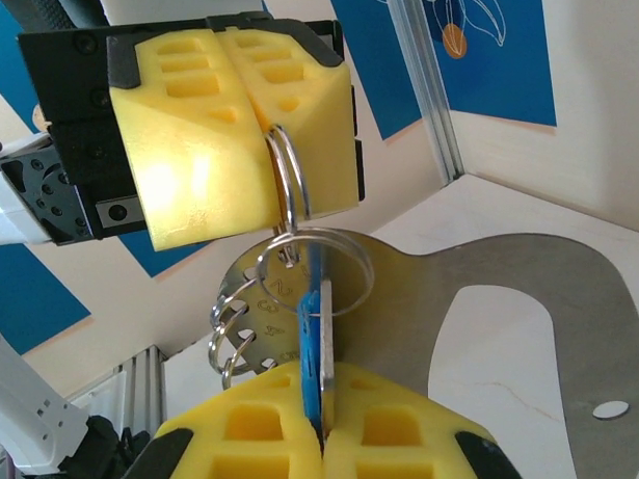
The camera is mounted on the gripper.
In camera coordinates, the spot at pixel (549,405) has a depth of 42.0 cm.
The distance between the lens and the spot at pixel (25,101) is 59.1 cm.
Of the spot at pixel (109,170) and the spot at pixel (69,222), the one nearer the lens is the spot at pixel (109,170).
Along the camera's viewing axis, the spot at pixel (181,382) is 68.7 cm out.
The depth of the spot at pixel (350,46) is 73.2 cm.
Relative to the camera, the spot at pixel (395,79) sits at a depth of 78.6 cm.
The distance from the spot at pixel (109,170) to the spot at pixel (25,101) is 61.4 cm.
